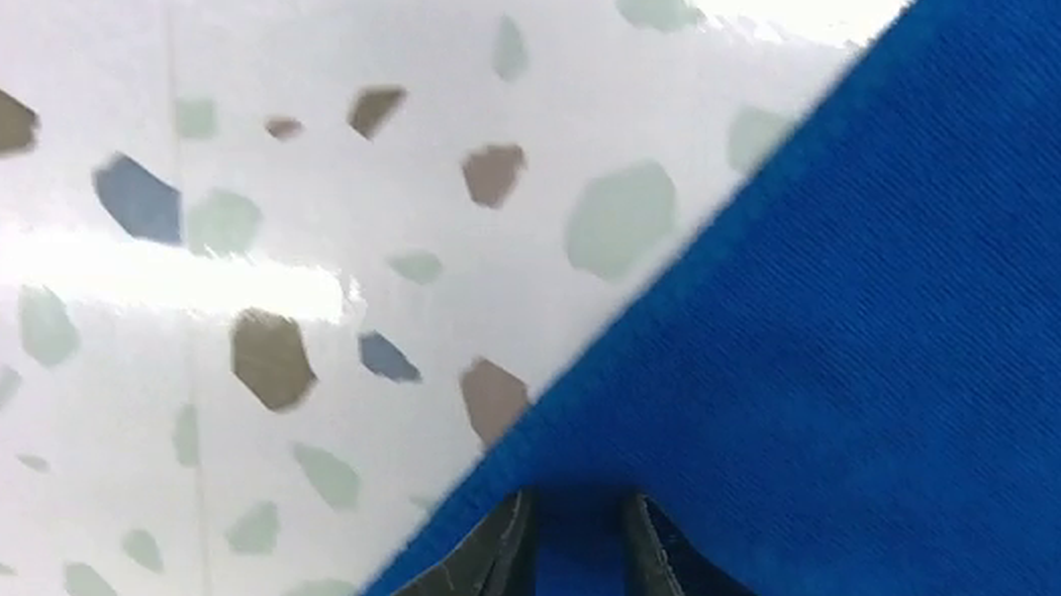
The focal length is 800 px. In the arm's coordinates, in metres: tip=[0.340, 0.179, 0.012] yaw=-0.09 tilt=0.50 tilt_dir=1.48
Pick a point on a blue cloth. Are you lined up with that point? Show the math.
Blue cloth: at (916, 388)
Spot straight below the gripper: (576, 506)
Offset right in the picture: about 0.060 m
Offset up in the picture: about 0.024 m
Picture right, in the arm's axes = (cos(yaw), sin(yaw)) = (cos(-0.09), sin(-0.09)) = (0.996, -0.090)
Picture up, in the arm's axes = (-sin(yaw), cos(yaw)) = (0.090, 0.996)
Move = offset right * picture right + offset up * picture up = 0.060 * (0.996, -0.090) + 0.024 * (0.090, 0.996) = (0.062, 0.019) m
Goal = tip + move = (0.340, 0.179) + (0.062, 0.019) = (0.402, 0.198) m
Length of the move = sqrt(0.062^2 + 0.019^2) = 0.065 m
Lined up (within 0.02 m)? 0.065 >= 0.02, so no
